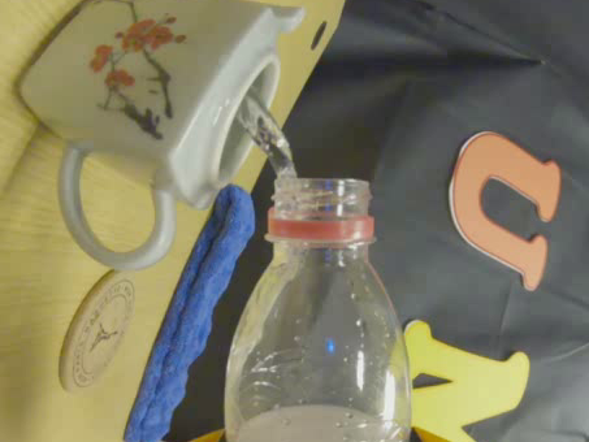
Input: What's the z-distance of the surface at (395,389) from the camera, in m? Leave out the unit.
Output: 0.106
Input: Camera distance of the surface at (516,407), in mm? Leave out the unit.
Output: 662
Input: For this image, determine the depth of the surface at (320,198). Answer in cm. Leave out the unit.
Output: 11.5
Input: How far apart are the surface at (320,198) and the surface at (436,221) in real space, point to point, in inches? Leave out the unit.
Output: 26.9
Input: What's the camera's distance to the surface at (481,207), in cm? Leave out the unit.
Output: 74.0
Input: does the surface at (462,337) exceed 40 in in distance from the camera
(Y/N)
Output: N.
